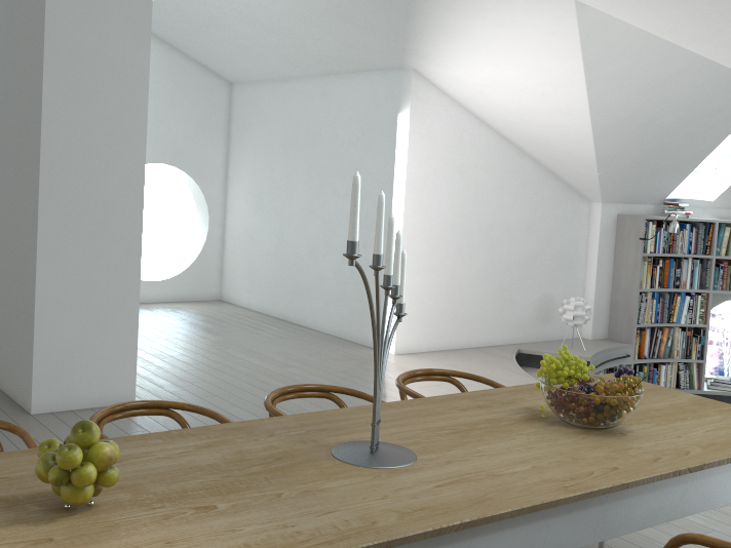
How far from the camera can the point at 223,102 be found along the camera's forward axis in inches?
422

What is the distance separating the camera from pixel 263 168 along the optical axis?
33.5ft

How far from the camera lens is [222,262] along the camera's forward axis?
11.0 m

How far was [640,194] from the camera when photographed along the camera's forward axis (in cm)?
982

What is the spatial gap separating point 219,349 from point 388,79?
2922 millimetres

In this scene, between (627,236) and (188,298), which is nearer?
(627,236)

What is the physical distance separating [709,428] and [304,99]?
22.4 feet

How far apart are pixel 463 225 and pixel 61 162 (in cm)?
420

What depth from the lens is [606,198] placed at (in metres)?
9.65

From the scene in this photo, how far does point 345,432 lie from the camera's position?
120 inches

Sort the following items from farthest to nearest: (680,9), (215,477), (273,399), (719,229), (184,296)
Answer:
(184,296), (719,229), (680,9), (273,399), (215,477)

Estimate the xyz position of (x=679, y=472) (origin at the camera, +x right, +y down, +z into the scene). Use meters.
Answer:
(0.98, 0.62, 2.90)

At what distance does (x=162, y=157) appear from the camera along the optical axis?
1034cm

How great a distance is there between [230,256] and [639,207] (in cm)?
471

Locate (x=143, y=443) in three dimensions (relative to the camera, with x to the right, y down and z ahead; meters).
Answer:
(-0.68, 0.52, 2.78)

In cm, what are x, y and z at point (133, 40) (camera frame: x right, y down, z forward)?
(-151, -153, 585)

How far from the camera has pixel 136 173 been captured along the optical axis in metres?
5.98

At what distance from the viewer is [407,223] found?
327 inches

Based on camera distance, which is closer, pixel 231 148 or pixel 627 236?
pixel 627 236

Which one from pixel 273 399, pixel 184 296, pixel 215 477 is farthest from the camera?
pixel 184 296

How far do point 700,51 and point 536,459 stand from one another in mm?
4039

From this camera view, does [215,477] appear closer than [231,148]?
Yes

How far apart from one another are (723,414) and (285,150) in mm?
6844
